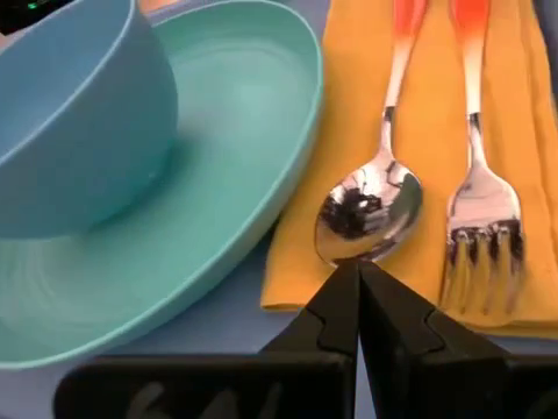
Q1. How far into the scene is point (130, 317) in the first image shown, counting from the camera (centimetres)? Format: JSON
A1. {"value_cm": 18.5}

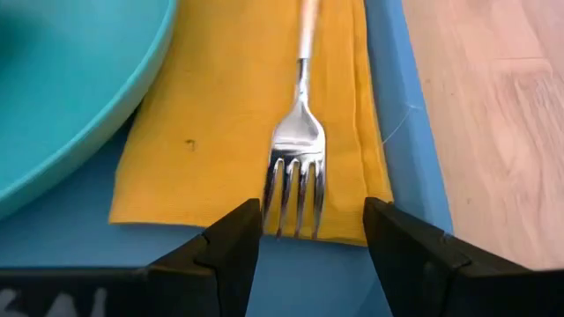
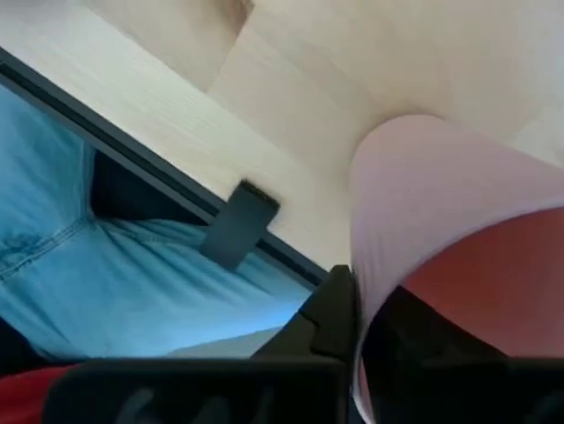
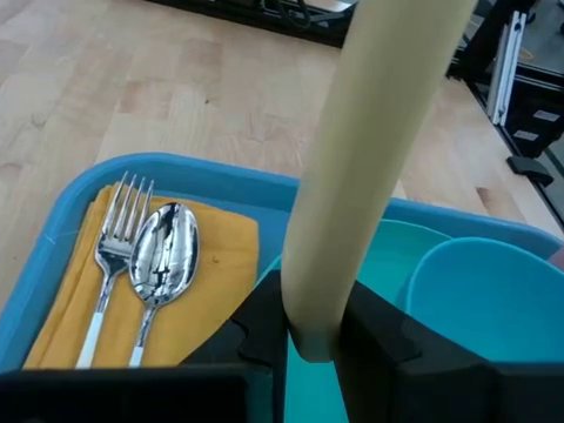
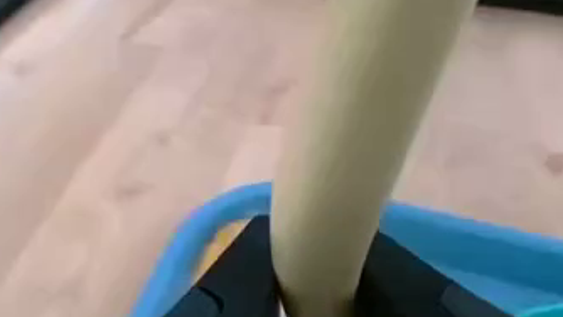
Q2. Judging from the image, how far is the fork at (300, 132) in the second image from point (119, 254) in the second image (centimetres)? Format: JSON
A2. {"value_cm": 9.4}

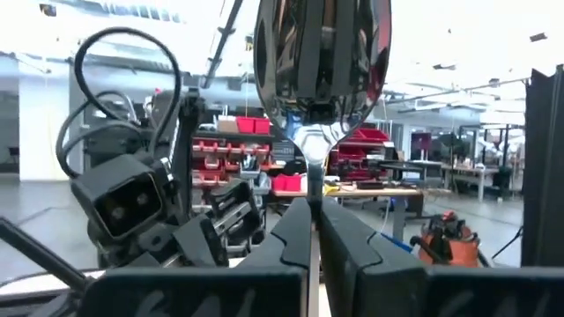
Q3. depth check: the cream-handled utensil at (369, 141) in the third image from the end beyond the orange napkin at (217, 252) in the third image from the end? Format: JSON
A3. {"value": false}

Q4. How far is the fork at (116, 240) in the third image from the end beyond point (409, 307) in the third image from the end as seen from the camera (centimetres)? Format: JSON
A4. {"value_cm": 5.3}

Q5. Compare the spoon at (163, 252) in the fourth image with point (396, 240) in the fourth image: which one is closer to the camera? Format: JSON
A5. {"value": "spoon at (163, 252) in the fourth image"}

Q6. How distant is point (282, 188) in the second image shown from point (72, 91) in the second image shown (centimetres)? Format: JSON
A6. {"value_cm": 12.3}

